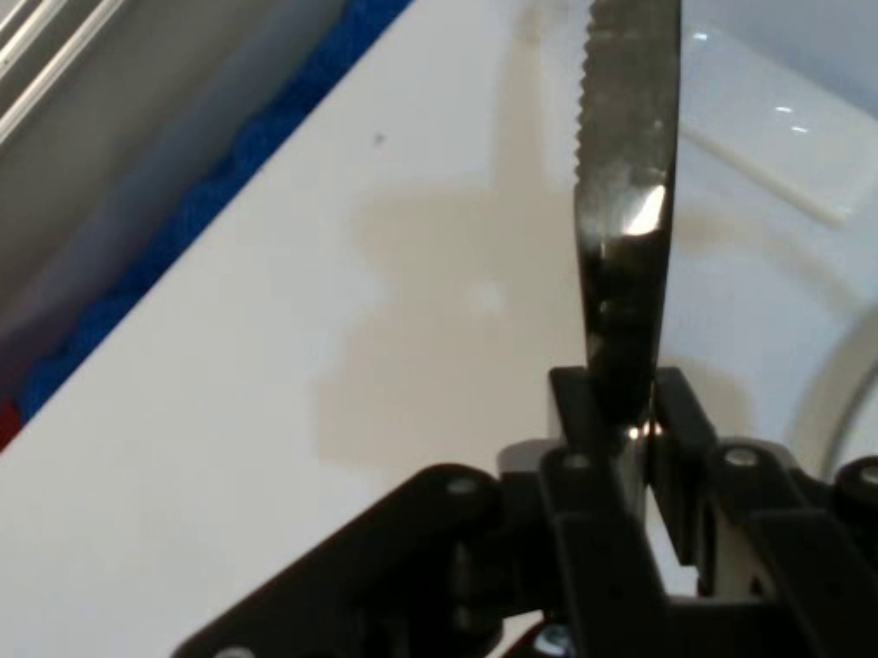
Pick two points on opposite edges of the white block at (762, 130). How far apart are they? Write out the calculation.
Real span ~ 3.3 cm
Endpoints: (738, 170), (797, 74)
Apparent span = sqrt((797 - 738)**2 + (170 - 74)**2) = 113 px
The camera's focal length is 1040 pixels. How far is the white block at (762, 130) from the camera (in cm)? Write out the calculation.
Distance = focal length * real span / apparent span = 1040 * 3.3 / 113 = 30.4 cm
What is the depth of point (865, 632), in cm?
9.6
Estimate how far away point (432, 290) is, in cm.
36.0
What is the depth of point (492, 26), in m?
0.361
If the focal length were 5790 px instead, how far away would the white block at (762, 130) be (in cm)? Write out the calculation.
Distance = focal length * real span / apparent span = 5790 * 3.3 / 113 = 169.1 cm
